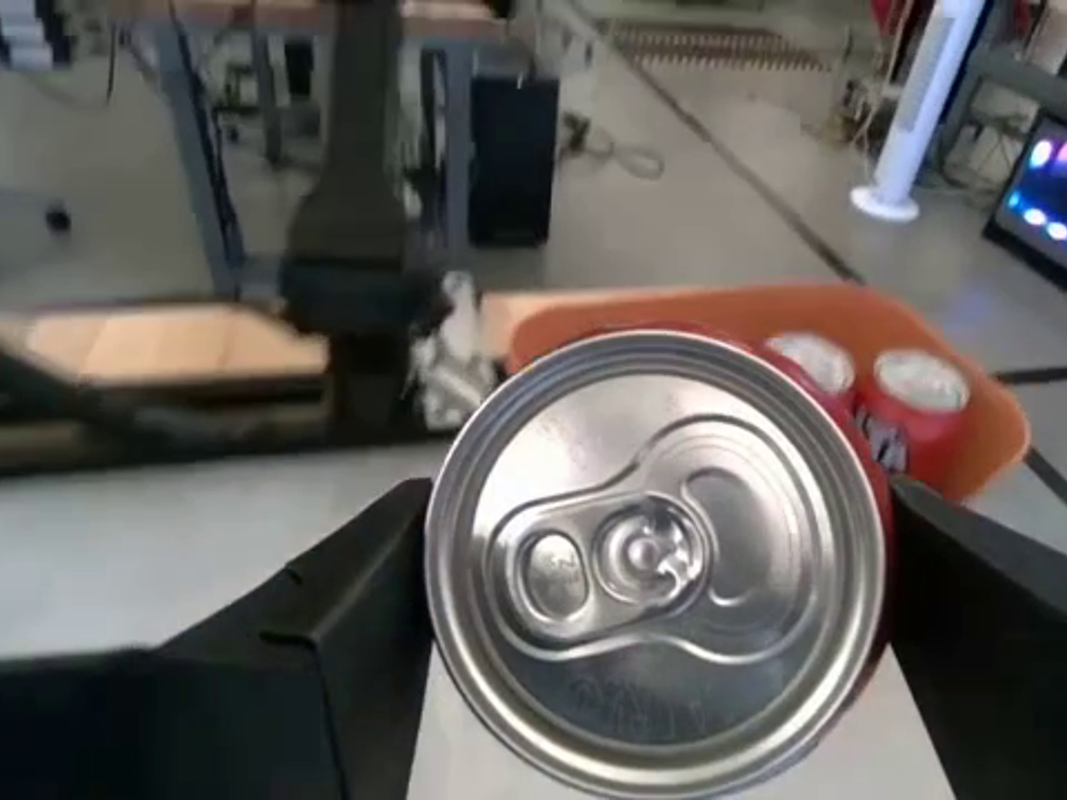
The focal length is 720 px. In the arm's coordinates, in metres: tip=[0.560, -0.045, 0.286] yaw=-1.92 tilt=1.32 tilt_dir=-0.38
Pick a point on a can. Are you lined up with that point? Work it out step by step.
Can: at (656, 534)
Going straight down, the gripper lands at: (673, 519)
Gap right in the image: about -0.006 m
Gap up in the image: about -0.016 m
Image right, in the arm's axes = (cos(yaw), sin(yaw)) = (cos(-1.92), sin(-1.92)) = (-0.342, -0.940)
Image up, in the arm's axes = (-sin(yaw), cos(yaw)) = (0.940, -0.342)
Move = gap right * image right + gap up * image up = -0.006 * (-0.342, -0.940) + (-0.016) * (0.940, -0.342) = (-0.013, 0.011) m
New position = tip + move = (0.560, -0.045) + (-0.013, 0.011) = (0.547, -0.034) m
Distance to move = sqrt((-0.013)^2 + 0.011^2) = 0.017 m
Lined up (within 0.02 m)? 0.017 < 0.02, so yes
